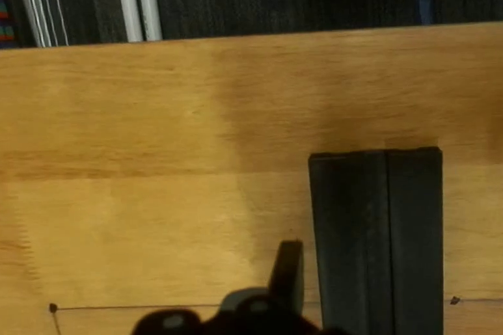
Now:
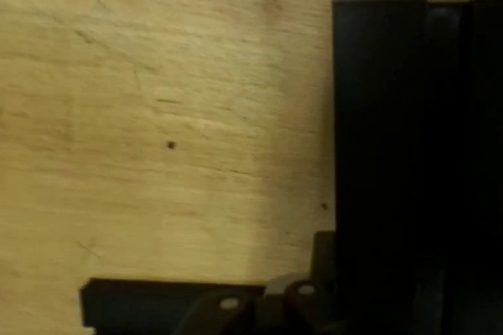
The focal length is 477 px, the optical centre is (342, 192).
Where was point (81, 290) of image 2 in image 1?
out of view
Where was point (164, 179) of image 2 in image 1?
out of view
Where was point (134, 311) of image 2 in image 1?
out of view
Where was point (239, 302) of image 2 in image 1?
on the gripper
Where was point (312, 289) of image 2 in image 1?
on the gripper
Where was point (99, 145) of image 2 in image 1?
out of view
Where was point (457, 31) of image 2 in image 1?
moved
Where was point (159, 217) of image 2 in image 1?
out of view
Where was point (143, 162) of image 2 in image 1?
out of view
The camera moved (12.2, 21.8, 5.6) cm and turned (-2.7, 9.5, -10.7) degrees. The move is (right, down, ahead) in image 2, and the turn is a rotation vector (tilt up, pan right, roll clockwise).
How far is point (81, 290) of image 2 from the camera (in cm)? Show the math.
In image 1: out of view, so can't triangulate
Estimated depth ≈ 28.8 cm
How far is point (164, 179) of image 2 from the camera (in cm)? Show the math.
In image 1: out of view, so can't triangulate
Estimated depth ≈ 27.0 cm
